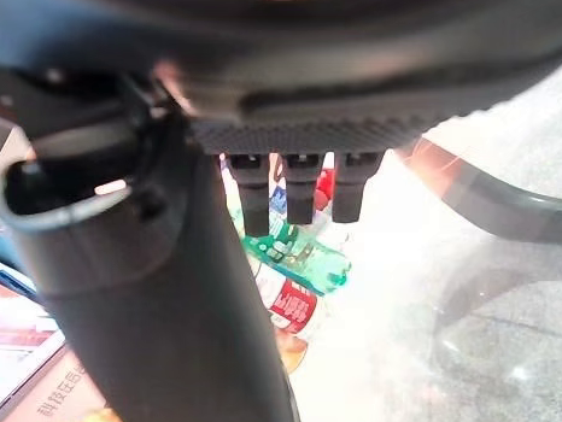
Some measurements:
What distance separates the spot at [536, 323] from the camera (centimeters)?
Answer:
25.2 centimeters
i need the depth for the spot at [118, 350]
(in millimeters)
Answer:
63 millimeters
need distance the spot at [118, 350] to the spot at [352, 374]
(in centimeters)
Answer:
35.5 centimeters
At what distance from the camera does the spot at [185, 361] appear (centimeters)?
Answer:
6.6 centimeters
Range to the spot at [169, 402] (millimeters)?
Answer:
70 millimeters
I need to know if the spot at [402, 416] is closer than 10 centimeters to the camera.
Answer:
nope
